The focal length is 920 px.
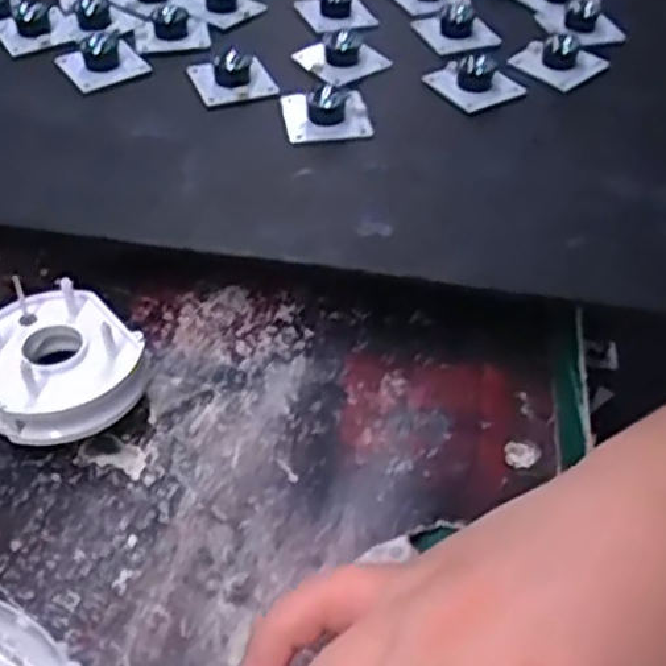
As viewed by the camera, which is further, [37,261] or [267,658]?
[37,261]

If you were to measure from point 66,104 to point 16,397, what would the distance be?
21.5cm

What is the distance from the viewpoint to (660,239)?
436 mm

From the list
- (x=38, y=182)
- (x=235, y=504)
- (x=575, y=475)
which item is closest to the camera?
(x=575, y=475)

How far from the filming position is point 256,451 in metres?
0.374

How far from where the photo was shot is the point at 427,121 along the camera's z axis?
50.5cm

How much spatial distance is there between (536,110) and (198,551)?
31.5 centimetres

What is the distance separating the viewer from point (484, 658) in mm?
209

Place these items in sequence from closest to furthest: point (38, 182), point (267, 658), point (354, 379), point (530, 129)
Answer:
point (267, 658), point (354, 379), point (38, 182), point (530, 129)

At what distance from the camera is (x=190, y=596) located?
0.329 metres

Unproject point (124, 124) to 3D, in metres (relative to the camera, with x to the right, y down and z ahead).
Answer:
(-0.112, -0.112, 0.495)

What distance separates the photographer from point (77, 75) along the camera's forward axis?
52.7cm

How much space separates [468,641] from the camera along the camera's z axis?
211mm

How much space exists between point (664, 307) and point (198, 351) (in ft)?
0.682

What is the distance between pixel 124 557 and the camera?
0.342 metres

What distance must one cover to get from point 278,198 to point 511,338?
13.0cm

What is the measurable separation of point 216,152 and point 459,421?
191 mm

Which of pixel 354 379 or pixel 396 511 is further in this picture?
pixel 354 379

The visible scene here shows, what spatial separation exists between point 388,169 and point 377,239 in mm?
61

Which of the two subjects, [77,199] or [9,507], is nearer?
[9,507]

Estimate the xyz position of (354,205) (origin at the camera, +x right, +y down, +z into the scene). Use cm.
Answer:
(1.0, -6.2, 44.7)

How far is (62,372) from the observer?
0.373 metres

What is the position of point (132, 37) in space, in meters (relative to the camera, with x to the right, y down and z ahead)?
(-0.122, -0.180, 0.559)
